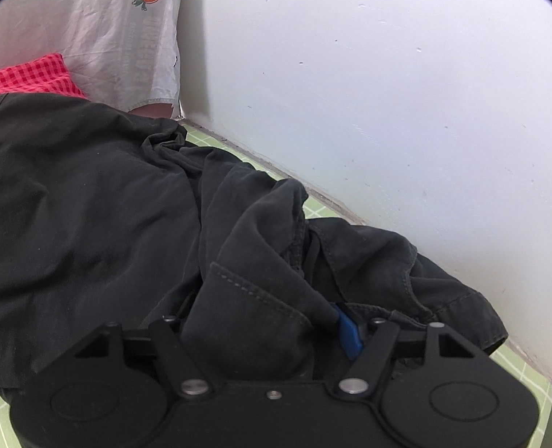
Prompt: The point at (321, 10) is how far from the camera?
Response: Approx. 21.1 cm

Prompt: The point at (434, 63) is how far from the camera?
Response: Approx. 16.3 cm

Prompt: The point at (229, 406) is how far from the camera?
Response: Approx. 4.7 cm

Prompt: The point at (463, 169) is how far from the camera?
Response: Approx. 18.5 cm

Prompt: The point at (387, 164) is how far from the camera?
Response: Approx. 24.2 cm

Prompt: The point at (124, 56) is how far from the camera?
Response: Approx. 31.3 cm

